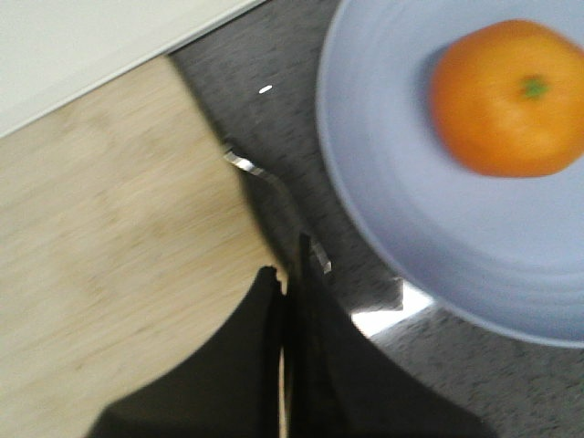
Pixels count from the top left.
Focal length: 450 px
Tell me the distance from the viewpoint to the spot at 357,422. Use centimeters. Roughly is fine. 6 centimeters
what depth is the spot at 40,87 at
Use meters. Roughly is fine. 0.26 meters
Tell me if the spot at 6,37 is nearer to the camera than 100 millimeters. no
